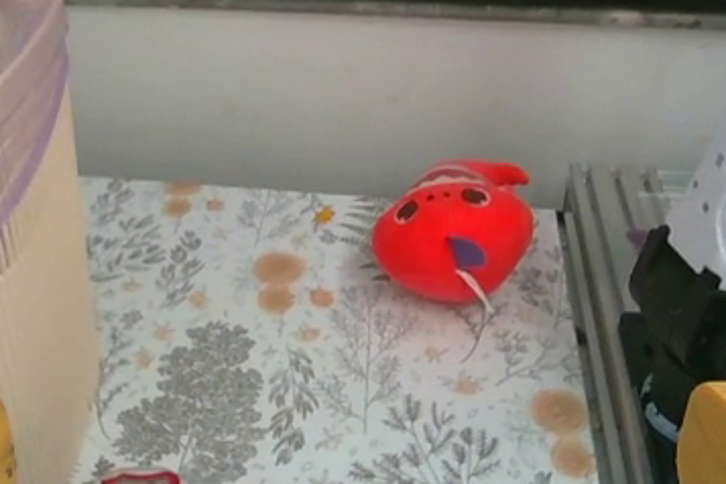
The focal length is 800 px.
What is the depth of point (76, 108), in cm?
95.8
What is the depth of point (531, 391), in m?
0.59
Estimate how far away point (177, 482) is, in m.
0.47
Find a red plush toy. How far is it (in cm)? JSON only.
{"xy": [452, 240], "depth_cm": 62.0}
